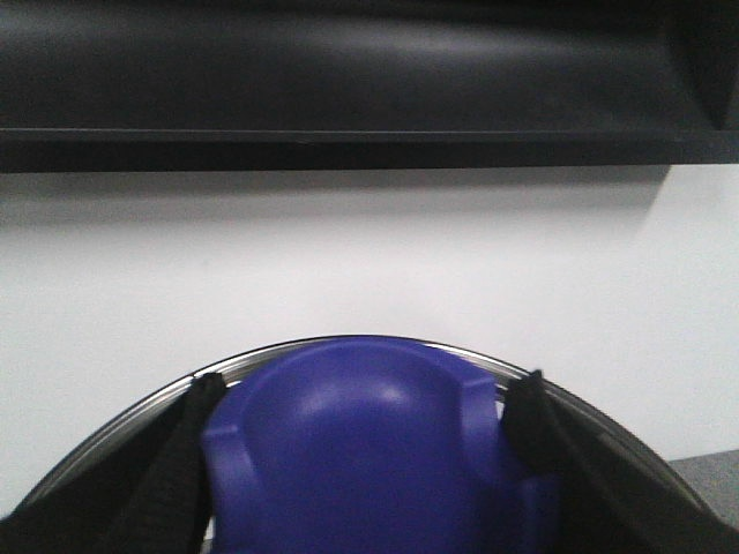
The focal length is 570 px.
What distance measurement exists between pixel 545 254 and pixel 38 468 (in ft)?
1.33

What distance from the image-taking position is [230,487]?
0.09 m

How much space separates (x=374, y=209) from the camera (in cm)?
41.4

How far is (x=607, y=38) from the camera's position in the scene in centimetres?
40.2

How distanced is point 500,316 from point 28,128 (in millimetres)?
348

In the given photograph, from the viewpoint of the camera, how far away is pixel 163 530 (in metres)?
0.08

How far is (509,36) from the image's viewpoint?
0.38m

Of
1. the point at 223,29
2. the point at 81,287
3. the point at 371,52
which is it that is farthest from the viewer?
the point at 81,287

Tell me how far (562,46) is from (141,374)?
1.208ft

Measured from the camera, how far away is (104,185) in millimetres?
362

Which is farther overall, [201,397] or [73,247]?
[73,247]

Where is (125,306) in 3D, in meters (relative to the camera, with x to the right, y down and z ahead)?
(-0.165, 0.035, 0.385)

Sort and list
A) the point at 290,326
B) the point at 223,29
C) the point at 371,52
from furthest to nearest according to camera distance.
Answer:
the point at 290,326, the point at 371,52, the point at 223,29

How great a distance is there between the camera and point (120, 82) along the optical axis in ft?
1.01

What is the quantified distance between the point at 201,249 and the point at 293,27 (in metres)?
0.16

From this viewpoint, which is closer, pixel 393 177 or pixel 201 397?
pixel 201 397

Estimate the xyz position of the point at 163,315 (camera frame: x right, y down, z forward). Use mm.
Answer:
(-142, 42, 393)

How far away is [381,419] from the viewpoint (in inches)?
4.11

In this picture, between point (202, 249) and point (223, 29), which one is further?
point (202, 249)

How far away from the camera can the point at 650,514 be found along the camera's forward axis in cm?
6.8

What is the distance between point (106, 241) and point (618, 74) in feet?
1.19

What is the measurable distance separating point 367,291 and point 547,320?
0.524ft

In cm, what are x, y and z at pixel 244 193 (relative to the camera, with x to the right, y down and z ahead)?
(-8.5, -4.1, 38.6)
